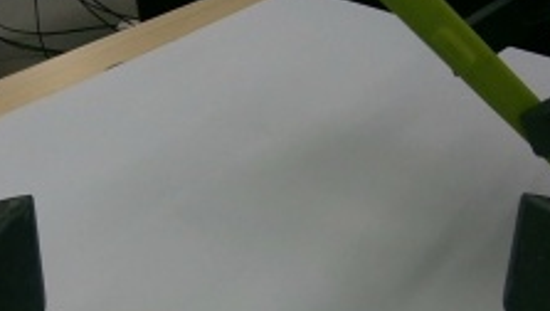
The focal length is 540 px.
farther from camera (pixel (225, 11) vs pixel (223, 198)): Pixel (225, 11)
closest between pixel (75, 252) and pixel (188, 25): Pixel (75, 252)
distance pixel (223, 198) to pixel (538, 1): 20.2 cm
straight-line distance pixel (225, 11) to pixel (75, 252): 41.5 cm
